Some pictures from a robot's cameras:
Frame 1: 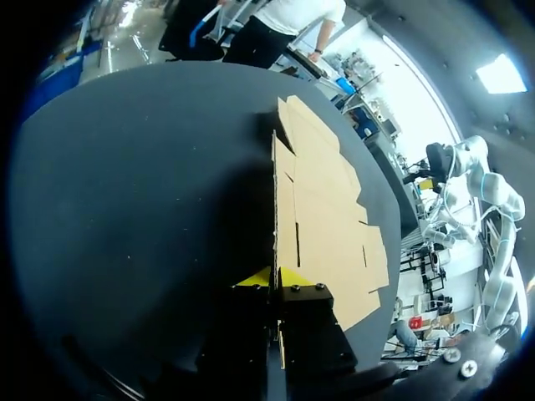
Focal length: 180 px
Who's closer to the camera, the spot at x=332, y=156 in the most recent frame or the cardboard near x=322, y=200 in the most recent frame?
The cardboard near x=322, y=200 in the most recent frame, by the look of it.
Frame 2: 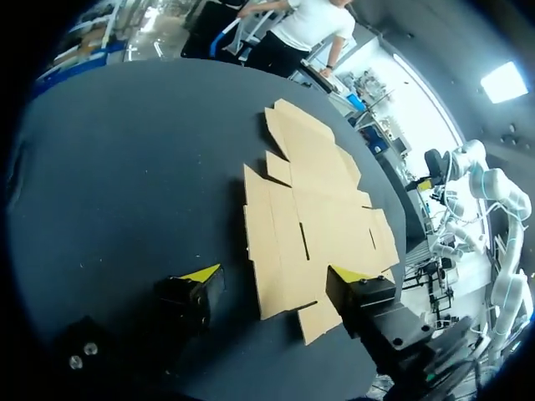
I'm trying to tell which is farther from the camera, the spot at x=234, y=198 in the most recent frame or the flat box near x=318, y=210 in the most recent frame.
That would be the flat box near x=318, y=210 in the most recent frame.
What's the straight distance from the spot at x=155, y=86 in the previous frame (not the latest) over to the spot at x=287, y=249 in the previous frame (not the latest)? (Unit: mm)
It's about 279 millimetres.
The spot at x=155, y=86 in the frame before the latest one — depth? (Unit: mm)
Somewhere near 160 millimetres.
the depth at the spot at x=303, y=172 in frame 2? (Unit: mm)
About 252 millimetres.
